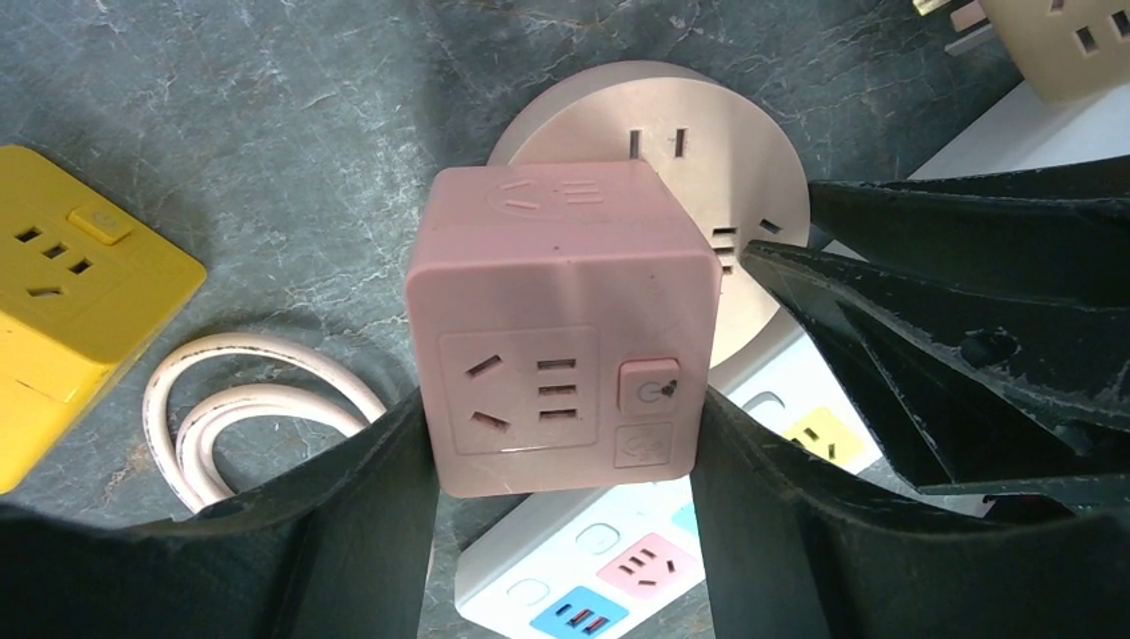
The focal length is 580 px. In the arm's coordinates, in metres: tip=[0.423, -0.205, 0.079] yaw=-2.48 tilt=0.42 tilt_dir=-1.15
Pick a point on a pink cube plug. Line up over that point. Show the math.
Pink cube plug: at (560, 345)
Where the gripper would land: (566, 393)
Gap right in the picture ≈ -0.004 m
Gap up in the picture ≈ 0.030 m
Picture right, in the arm's axes = (cos(yaw), sin(yaw)) = (cos(-2.48), sin(-2.48)) = (-0.789, -0.614)
Picture up, in the arm's axes = (-sin(yaw), cos(yaw)) = (0.614, -0.789)
Move = gap right × picture right + gap up × picture up = -0.004 × (-0.789, -0.614) + 0.030 × (0.614, -0.789) = (0.022, -0.021) m
Target = tip + move = (0.423, -0.205) + (0.022, -0.021) = (0.445, -0.226) m
Length of the move = √(0.022² + (-0.021)²) = 0.030 m
Lined up already (within 0.02 m)? 0.030 ≥ 0.02, so no
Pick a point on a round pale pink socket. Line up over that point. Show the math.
Round pale pink socket: at (693, 147)
Where the gripper would land: (566, 393)
Gap right in the picture ≈ 0.038 m
Gap up in the picture ≈ 0.055 m
Picture right, in the arm's axes = (cos(yaw), sin(yaw)) = (cos(-2.48), sin(-2.48)) = (-0.789, -0.614)
Picture up, in the arm's axes = (-sin(yaw), cos(yaw)) = (0.614, -0.789)
Move = gap right × picture right + gap up × picture up = 0.038 × (-0.789, -0.614) + 0.055 × (0.614, -0.789) = (0.004, -0.067) m
Target = tip + move = (0.423, -0.205) + (0.004, -0.067) = (0.427, -0.272) m
Length of the move = √(0.004² + (-0.067)²) = 0.067 m
Lined up already (within 0.02 m)? 0.067 ≥ 0.02, so no
